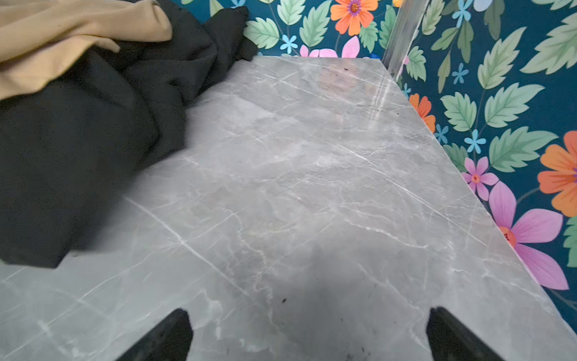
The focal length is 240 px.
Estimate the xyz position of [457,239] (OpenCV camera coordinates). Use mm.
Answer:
(169, 55, 228)

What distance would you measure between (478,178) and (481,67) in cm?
15.3

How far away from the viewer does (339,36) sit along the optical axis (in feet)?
1.41

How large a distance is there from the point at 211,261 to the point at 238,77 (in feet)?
0.91

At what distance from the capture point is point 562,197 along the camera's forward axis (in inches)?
9.47

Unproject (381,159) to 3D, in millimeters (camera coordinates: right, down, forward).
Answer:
(115, -24, 289)

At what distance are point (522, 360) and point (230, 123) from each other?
1.148 feet

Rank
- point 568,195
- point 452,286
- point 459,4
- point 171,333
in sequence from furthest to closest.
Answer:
point 459,4 → point 568,195 → point 452,286 → point 171,333

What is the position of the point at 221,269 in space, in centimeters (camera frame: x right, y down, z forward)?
(-5.4, 6.9, 20.4)

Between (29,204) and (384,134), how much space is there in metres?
0.34

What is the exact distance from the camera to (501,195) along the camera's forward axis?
30.6 cm

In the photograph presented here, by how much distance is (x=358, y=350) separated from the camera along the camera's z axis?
0.562 feet

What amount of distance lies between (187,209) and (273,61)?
29.7 centimetres

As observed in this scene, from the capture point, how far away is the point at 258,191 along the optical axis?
254 mm

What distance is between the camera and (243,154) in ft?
0.93

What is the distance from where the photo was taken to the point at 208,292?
19.3 cm

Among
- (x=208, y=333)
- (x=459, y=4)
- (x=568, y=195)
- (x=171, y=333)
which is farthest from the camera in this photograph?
(x=459, y=4)

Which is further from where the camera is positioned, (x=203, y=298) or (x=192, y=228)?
(x=192, y=228)

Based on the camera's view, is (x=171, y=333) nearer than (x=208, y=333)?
Yes

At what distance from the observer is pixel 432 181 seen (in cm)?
27.2

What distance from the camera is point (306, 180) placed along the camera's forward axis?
26.4 centimetres

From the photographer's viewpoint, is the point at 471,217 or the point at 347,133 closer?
the point at 471,217

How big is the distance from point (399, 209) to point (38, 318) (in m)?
0.30
